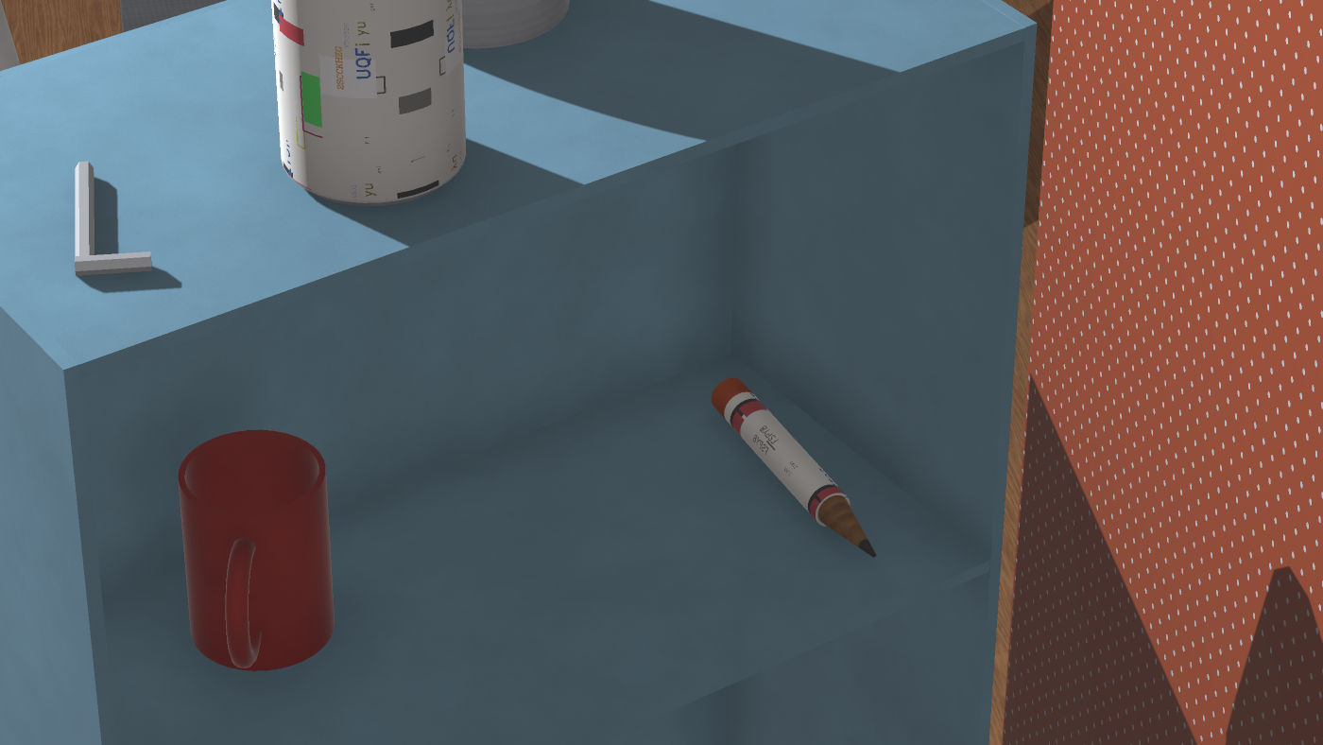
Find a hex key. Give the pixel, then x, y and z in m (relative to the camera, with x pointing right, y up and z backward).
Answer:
(87, 233), at (-0.222, 0.054, -1.494)

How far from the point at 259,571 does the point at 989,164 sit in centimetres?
36.8

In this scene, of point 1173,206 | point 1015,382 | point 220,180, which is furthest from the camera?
point 1015,382

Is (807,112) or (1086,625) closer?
(807,112)

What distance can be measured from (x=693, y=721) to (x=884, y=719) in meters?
0.16

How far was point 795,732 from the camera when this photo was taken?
6.622 feet

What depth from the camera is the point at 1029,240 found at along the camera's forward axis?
4.22 m

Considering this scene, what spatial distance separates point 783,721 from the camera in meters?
2.02

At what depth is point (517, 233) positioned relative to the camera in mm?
1819

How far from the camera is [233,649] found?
1.68 metres

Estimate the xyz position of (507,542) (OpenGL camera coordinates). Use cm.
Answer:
(-7.2, -8.0, -181.4)

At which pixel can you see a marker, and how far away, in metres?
(788, 460), 1.840 metres

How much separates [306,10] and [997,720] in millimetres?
2163

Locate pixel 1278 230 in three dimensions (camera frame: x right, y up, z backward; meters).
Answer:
(0.360, 0.083, -2.256)

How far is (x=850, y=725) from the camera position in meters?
1.97

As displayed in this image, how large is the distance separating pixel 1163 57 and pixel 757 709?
2.035 ft

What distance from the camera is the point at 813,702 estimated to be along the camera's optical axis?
199.2 centimetres

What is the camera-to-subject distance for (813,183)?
5.993ft

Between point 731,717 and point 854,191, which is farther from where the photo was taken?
point 731,717
